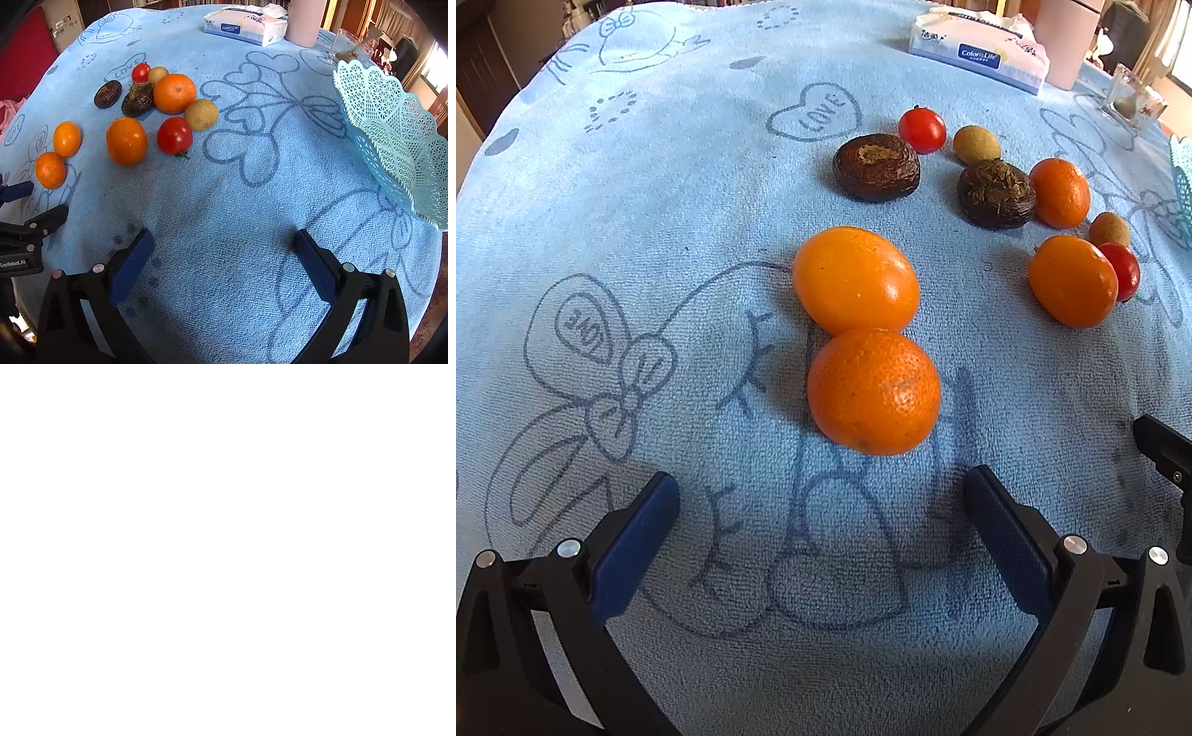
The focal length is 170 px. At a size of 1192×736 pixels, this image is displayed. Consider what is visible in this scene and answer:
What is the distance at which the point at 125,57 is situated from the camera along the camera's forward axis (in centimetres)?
20.0

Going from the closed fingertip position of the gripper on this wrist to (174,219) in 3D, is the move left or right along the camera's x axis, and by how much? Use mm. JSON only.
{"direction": "left", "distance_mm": 33}

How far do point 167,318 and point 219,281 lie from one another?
4.4 cm

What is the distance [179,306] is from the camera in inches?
3.39

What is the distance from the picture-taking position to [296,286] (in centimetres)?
9.1

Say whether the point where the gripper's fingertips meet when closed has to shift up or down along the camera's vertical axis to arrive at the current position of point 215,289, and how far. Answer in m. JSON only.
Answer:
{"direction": "down", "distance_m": 0.029}

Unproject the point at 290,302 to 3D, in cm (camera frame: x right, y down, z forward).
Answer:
(4.5, 7.8, 8.6)

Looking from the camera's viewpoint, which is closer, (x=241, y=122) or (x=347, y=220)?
(x=347, y=220)

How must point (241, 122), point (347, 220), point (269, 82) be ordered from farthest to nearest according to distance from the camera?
point (269, 82) > point (241, 122) > point (347, 220)

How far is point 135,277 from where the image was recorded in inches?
3.02

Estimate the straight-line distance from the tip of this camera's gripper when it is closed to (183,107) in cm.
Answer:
10.7

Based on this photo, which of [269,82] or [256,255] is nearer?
[256,255]

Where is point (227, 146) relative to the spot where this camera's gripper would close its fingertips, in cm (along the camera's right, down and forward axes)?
(0.3, -6.5, 0.0)

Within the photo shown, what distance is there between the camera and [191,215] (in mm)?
110

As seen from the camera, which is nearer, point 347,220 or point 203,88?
point 347,220

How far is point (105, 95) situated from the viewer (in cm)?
14.0

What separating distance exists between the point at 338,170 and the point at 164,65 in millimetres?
237

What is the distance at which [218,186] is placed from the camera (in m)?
0.12

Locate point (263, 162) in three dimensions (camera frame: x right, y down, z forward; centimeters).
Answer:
(3.1, -1.6, 12.4)

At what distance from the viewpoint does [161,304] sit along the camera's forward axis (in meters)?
0.09

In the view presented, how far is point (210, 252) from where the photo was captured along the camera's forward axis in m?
0.10

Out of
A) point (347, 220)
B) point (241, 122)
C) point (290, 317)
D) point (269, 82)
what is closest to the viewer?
point (290, 317)

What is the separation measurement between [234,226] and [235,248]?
14mm

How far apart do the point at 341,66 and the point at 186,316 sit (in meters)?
0.26

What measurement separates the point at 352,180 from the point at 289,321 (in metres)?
0.12

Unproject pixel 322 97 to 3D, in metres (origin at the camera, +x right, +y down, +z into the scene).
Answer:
(0.116, -0.100, 0.156)

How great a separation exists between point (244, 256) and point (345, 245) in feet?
0.26
